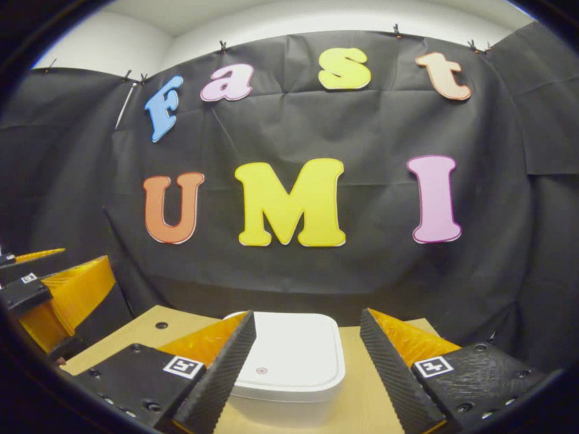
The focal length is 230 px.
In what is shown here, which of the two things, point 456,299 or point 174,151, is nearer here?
point 456,299

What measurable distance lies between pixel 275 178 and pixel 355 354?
2.245ft

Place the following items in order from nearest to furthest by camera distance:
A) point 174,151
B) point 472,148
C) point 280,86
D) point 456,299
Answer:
1. point 472,148
2. point 456,299
3. point 280,86
4. point 174,151

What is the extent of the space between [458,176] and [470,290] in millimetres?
465

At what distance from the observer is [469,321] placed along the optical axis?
542mm

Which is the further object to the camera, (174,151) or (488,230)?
(174,151)

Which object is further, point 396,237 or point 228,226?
point 228,226

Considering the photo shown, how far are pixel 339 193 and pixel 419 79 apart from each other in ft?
1.901

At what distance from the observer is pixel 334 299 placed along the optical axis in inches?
26.11

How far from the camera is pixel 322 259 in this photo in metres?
0.668

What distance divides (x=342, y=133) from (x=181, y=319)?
98.8cm

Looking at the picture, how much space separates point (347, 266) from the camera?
650mm

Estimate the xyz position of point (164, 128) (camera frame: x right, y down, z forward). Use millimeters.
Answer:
(-566, -441, 793)

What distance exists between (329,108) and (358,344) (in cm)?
89.3

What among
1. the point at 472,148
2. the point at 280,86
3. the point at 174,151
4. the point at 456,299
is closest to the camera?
the point at 472,148

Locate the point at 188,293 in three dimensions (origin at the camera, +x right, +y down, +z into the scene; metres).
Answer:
(-0.407, 0.339, 0.767)

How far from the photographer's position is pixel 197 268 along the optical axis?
747 mm

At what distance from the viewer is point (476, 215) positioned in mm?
523

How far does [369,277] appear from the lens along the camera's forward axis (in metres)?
0.635

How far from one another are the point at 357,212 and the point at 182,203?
2.031ft

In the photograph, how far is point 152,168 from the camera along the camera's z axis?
0.802 m

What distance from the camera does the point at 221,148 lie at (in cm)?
73.4

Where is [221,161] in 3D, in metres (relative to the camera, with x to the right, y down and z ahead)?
(-0.244, -0.220, 0.735)
